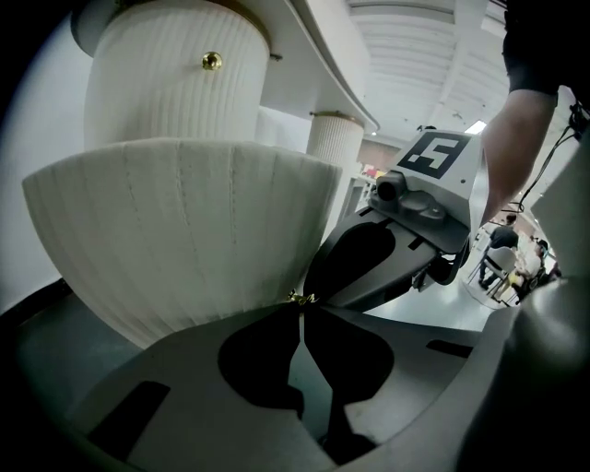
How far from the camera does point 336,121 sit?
563mm

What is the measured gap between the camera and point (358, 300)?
3.34 inches

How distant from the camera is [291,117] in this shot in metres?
0.781

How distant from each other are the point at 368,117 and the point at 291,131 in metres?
0.543

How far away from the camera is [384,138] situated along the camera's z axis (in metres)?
3.879

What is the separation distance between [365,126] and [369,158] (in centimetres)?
506.7

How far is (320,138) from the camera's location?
25.06 inches

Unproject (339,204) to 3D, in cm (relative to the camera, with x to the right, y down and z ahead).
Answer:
(28.8, -21.0, 87.2)

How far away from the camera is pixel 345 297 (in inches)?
3.50

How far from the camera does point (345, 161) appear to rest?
70.3 centimetres

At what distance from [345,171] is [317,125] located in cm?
29.9

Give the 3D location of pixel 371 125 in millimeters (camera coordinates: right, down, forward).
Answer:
(405, -587, 568)

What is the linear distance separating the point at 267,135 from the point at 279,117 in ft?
0.482

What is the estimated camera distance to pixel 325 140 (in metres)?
0.631

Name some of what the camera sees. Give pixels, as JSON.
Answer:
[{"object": "pale cabinet", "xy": [166, 93]}, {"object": "small brass knob", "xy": [301, 298]}]
